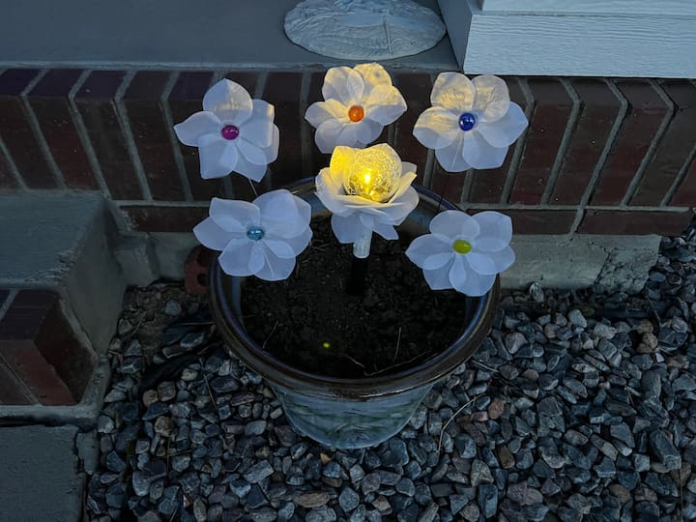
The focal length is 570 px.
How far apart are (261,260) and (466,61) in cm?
68

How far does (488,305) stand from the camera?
40.3 inches

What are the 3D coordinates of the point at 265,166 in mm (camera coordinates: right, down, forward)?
(-130, -148, 890)

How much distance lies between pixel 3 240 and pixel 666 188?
5.05ft

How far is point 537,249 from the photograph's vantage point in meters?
1.53

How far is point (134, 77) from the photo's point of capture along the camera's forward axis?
1.20 metres

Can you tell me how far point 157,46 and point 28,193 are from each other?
18.1 inches

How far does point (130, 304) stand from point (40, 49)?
26.0 inches

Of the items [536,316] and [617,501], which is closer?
[617,501]

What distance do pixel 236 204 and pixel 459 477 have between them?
835mm

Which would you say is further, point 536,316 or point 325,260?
point 536,316

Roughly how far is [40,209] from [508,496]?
1.26m

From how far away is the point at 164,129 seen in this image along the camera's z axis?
3.92 ft

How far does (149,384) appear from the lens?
4.59ft

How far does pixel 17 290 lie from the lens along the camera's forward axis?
1.19m

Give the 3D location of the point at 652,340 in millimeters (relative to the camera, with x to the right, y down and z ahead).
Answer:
(808, 211, 1498)

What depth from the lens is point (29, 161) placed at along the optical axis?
1.26m

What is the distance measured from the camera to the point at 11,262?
1239 mm

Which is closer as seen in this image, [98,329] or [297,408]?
[297,408]

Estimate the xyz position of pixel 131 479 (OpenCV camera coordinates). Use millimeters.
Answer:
(-481, 488, 1260)

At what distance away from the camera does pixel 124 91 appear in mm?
1162
